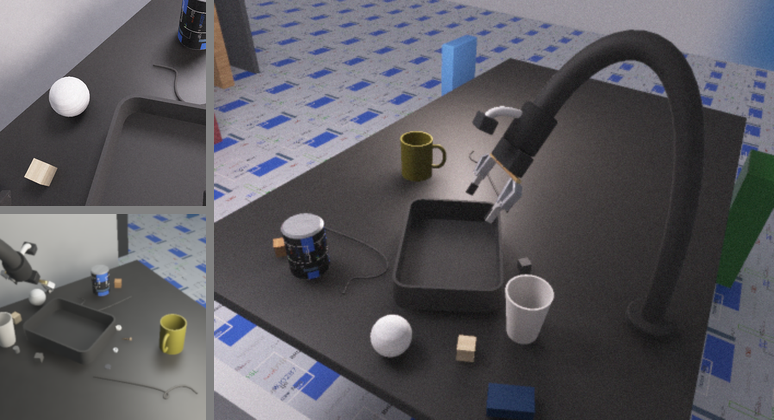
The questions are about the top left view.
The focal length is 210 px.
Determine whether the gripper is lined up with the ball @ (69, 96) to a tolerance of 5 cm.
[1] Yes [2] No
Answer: 2
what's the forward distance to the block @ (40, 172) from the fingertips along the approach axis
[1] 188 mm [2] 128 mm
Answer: 1
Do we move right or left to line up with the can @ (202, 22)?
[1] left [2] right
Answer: 2
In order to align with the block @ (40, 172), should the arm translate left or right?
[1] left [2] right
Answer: 1
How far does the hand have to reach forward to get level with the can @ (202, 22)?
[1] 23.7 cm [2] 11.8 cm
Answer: 1
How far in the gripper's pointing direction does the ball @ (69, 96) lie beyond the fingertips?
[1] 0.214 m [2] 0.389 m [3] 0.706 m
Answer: 1
